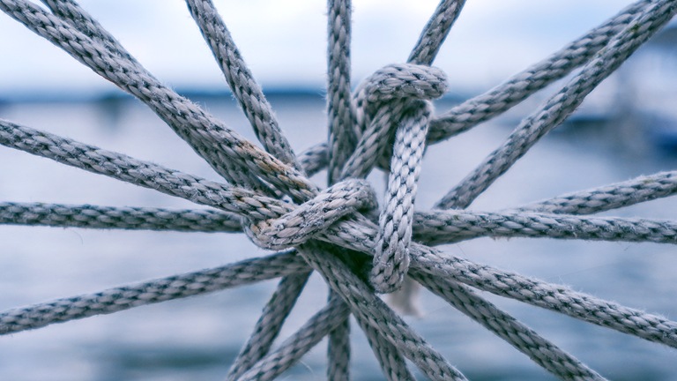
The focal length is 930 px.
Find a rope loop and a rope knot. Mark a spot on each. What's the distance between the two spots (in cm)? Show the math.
Rope loop: at (312, 216), depth ≈ 31.3 cm
Rope knot: at (410, 130), depth ≈ 33.7 cm
Difference across the image ≈ 4.6 cm
Depth difference = 33.7 - 31.3 = 2.4 cm
Distance = √(difference across the image² + depth difference²) = √(4.6² + 2.4²) = 5.2 cm
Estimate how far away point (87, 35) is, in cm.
31.9
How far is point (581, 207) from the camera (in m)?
0.340
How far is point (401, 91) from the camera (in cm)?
33.2
